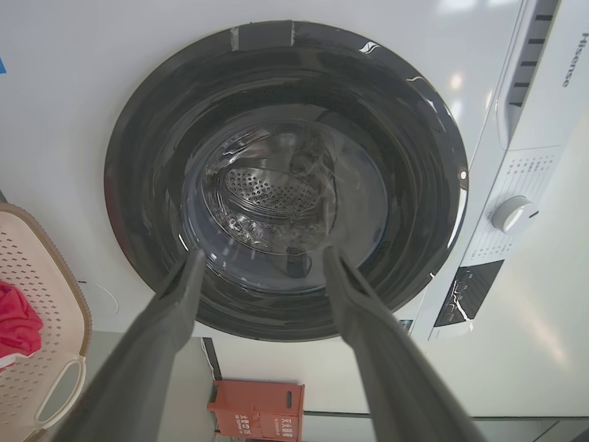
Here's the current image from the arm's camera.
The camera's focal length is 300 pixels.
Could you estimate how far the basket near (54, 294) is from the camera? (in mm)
499 mm
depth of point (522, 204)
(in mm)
510 mm
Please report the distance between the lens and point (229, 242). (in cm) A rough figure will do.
58 cm
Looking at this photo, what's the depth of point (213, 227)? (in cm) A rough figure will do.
56 cm
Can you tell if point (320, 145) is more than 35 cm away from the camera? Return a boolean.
True
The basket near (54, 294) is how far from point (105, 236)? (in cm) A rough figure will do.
14 cm
